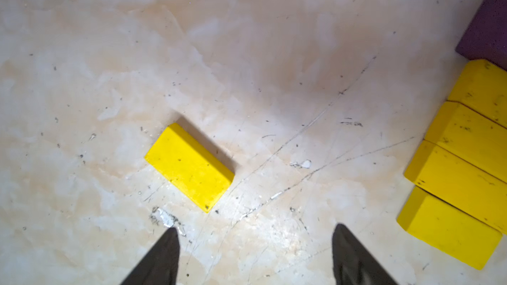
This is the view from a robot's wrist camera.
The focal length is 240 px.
Sideways bump of the small yellow block at pixel (x=454, y=180) with the gripper: trailing edge is left or right, camera view? Answer: Left
Would nudging the small yellow block at pixel (x=454, y=180) a little to the left in the camera's view make the gap between the small yellow block at pixel (x=454, y=180) and the gripper larger or smaller? Answer: Smaller
